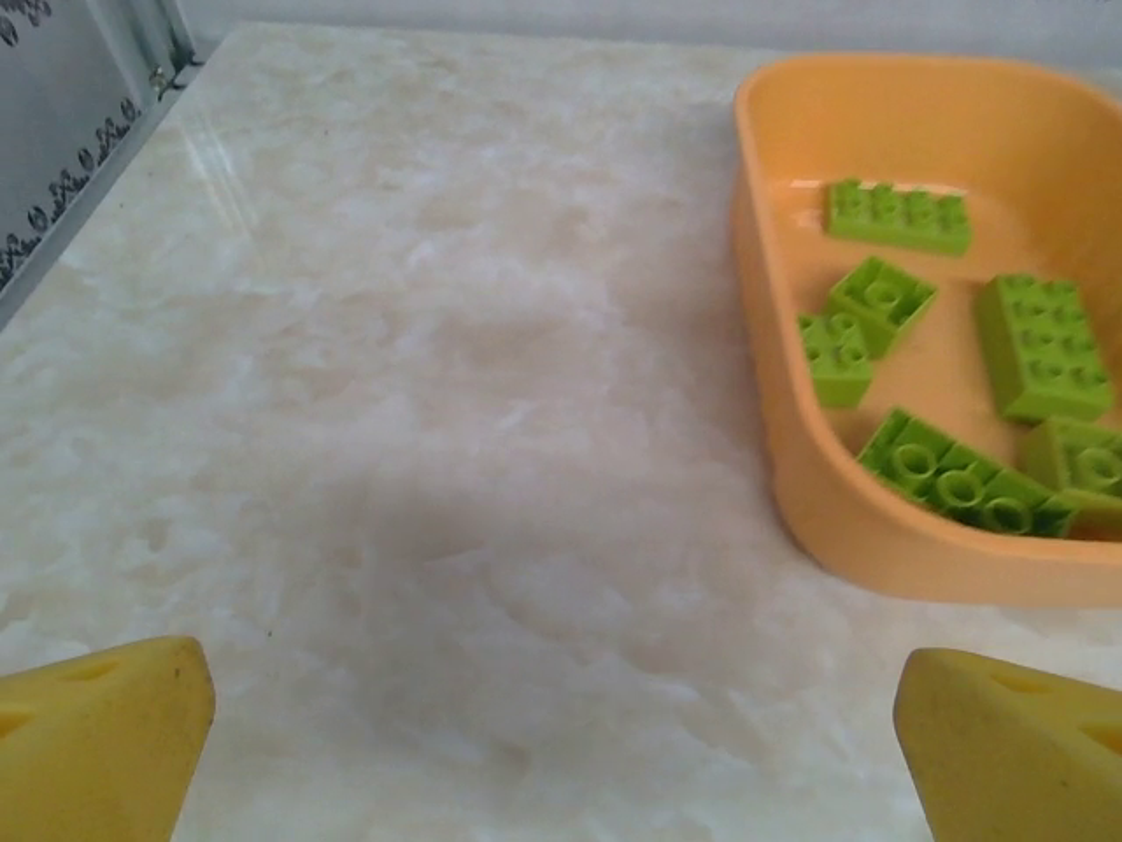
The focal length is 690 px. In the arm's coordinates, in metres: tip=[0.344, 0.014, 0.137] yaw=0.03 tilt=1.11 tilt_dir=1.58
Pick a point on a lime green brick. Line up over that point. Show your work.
Lime green brick: at (1042, 355)
Where the gripper would land: (539, 817)
Offset right in the picture ~ 0.190 m
Offset up in the picture ~ 0.152 m
Picture right, in the arm's axes = (cos(yaw), sin(yaw)) = (cos(0.03), sin(0.03)) = (1.000, 0.030)
Picture up, in the arm's axes = (-sin(yaw), cos(yaw)) = (-0.030, 1.000)
Move = offset right * picture right + offset up * picture up = 0.190 * (1.000, 0.030) + 0.152 * (-0.030, 1.000) = (0.185, 0.158) m
Goal = tip + move = (0.344, 0.014) + (0.185, 0.158) = (0.529, 0.172) m
Distance to move = sqrt(0.185**2 + 0.158**2) = 0.243 m
Already lined up (within 0.02 m)? 0.243 >= 0.02, so no
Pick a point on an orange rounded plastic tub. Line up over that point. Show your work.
Orange rounded plastic tub: at (1019, 135)
Where the gripper would land: (539, 817)
Offset right in the picture ~ 0.216 m
Offset up in the picture ~ 0.269 m
Picture right, in the arm's axes = (cos(yaw), sin(yaw)) = (cos(0.03), sin(0.03)) = (1.000, 0.030)
Picture up, in the arm's axes = (-sin(yaw), cos(yaw)) = (-0.030, 1.000)
Move = offset right * picture right + offset up * picture up = 0.216 * (1.000, 0.030) + 0.269 * (-0.030, 1.000) = (0.208, 0.275) m
Goal = tip + move = (0.344, 0.014) + (0.208, 0.275) = (0.552, 0.289) m
Distance to move = sqrt(0.208**2 + 0.275**2) = 0.345 m
Already lined up (within 0.02 m)? 0.345 >= 0.02, so no
